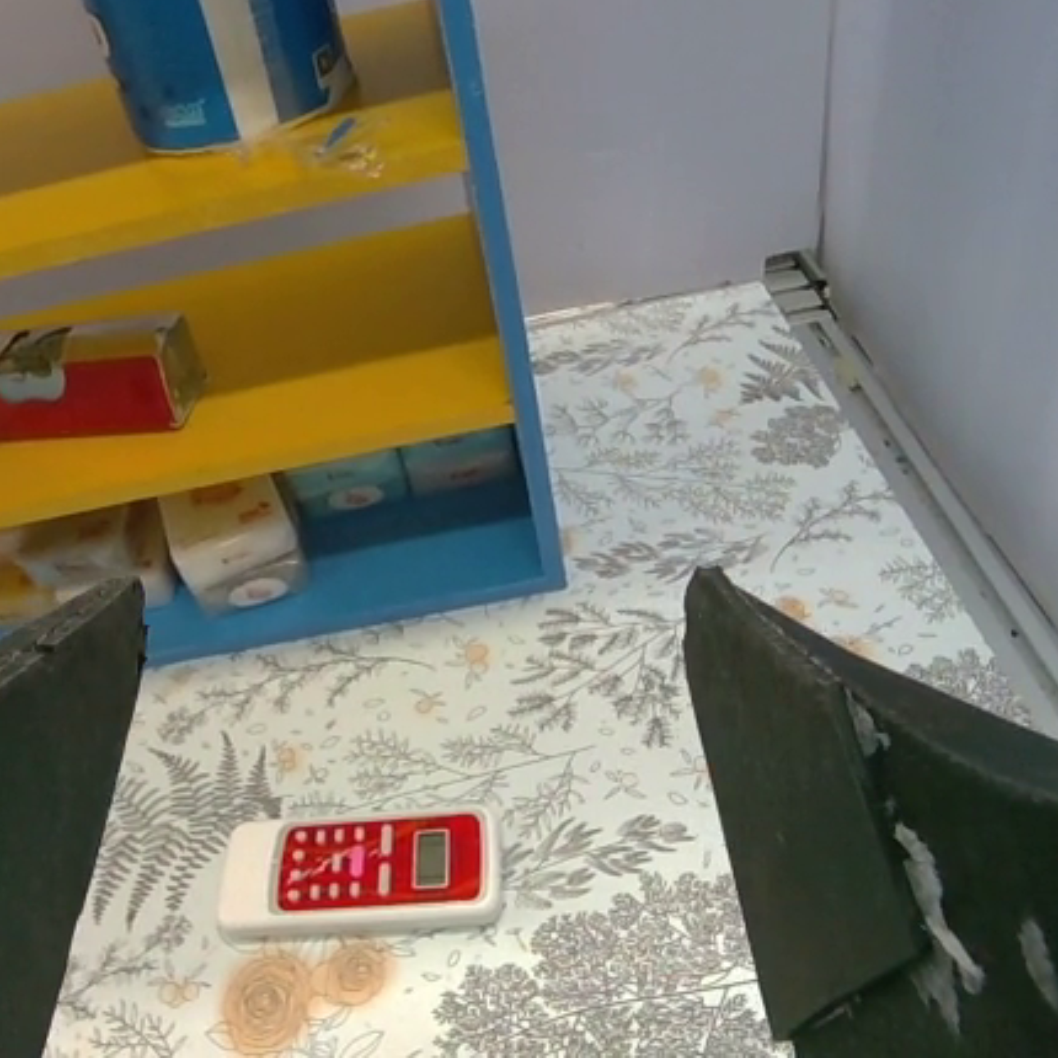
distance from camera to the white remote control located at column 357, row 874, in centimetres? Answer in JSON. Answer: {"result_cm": 44.4}
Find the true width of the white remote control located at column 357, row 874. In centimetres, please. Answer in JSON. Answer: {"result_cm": 5.1}
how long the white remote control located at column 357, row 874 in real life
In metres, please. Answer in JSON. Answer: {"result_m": 0.132}
